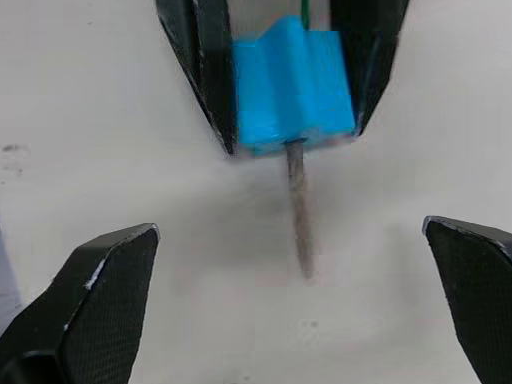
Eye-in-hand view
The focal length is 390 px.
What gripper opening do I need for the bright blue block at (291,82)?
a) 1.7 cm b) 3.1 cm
b) 3.1 cm
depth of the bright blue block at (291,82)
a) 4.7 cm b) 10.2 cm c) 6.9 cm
b) 10.2 cm
